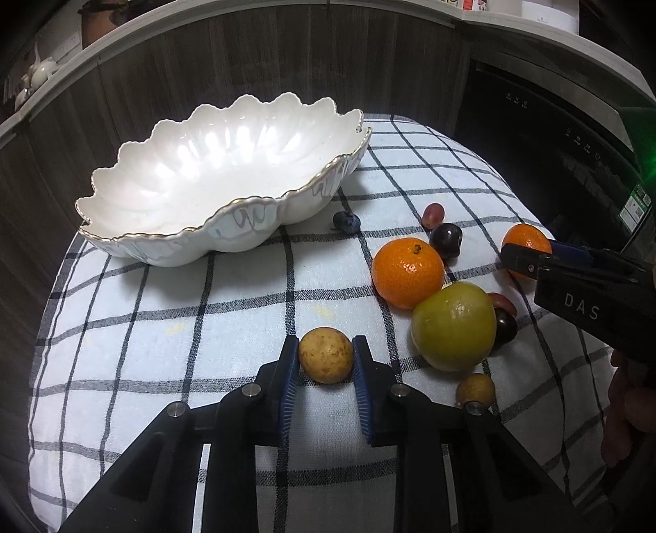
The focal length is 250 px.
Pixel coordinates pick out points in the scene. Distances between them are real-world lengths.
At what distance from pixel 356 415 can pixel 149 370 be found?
12.9 centimetres

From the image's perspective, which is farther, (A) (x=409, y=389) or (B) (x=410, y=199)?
(B) (x=410, y=199)

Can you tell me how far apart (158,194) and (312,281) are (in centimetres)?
21.1

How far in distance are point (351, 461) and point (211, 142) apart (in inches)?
14.11

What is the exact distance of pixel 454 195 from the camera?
229 mm

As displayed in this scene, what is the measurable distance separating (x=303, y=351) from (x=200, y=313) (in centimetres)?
8.3

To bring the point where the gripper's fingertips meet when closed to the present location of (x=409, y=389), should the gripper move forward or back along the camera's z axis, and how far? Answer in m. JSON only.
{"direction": "back", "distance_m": 0.056}

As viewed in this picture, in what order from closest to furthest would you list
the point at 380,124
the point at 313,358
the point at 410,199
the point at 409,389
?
1. the point at 409,389
2. the point at 313,358
3. the point at 410,199
4. the point at 380,124

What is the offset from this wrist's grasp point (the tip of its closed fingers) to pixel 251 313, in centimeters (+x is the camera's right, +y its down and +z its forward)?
(-4.6, -1.3, 2.3)

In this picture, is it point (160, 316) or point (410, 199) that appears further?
point (410, 199)

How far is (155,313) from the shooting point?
0.150 metres

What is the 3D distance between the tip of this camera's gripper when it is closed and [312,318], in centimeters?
2.5

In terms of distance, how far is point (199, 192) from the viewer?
22.7 cm

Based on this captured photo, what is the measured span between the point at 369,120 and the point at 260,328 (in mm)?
379

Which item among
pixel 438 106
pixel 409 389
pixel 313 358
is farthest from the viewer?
pixel 438 106

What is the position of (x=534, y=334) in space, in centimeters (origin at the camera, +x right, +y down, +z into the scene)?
(15.3, 4.0, 13.4)

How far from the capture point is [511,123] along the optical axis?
38.9 centimetres

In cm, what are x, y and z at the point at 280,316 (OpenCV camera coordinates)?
(-2.8, 2.3, 15.2)

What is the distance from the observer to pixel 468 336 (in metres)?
0.101

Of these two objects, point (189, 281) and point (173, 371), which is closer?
point (173, 371)

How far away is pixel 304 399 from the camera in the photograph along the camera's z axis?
12.1 centimetres

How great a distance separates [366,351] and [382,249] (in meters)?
0.070

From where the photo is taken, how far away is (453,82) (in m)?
0.499

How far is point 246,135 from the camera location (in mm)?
279

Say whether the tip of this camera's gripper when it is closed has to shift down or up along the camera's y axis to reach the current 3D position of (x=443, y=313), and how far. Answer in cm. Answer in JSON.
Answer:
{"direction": "up", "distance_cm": 1.9}

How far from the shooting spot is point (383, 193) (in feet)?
0.754

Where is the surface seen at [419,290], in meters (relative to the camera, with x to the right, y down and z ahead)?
(0.052, 0.006, 0.134)
